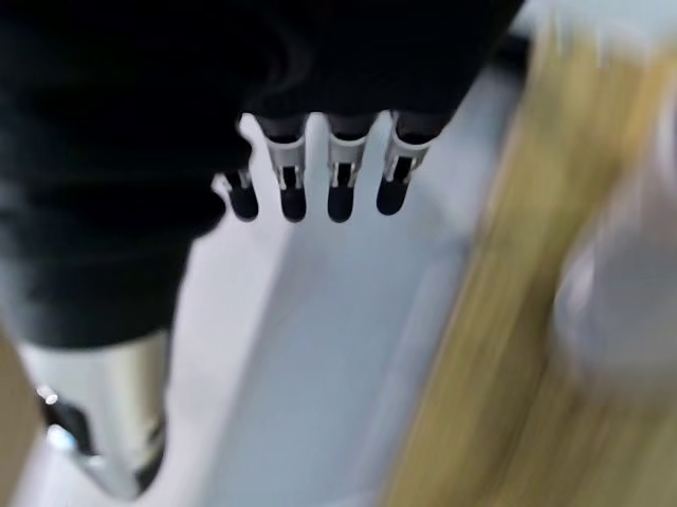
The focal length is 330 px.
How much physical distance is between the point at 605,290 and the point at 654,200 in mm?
48

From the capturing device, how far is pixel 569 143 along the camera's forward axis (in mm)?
188

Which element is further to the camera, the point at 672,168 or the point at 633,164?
the point at 633,164

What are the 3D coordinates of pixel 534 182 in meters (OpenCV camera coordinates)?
(0.122, -0.050, 0.192)

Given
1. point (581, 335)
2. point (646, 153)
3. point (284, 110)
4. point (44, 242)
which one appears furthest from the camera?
point (581, 335)

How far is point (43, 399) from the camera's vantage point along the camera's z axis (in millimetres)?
68

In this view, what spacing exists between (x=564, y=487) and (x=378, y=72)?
0.755 ft

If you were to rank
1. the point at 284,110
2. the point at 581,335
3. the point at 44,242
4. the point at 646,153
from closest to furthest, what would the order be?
the point at 44,242, the point at 284,110, the point at 646,153, the point at 581,335

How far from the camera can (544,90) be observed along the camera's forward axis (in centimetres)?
19.1

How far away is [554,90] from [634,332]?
13.8 centimetres

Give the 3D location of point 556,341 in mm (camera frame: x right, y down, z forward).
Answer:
(132, 41, 188)

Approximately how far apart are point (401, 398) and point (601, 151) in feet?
0.656

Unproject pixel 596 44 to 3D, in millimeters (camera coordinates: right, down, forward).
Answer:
(157, -129, 189)

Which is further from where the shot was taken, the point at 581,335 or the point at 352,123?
the point at 581,335

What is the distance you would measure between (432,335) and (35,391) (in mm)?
319

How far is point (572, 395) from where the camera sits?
7.24 inches

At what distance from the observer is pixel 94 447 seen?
7.5 cm

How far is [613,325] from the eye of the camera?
0.474ft

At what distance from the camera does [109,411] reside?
0.227 ft

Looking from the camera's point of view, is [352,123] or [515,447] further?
[515,447]

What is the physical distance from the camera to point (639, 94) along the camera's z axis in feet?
0.597

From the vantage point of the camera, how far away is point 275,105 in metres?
0.070
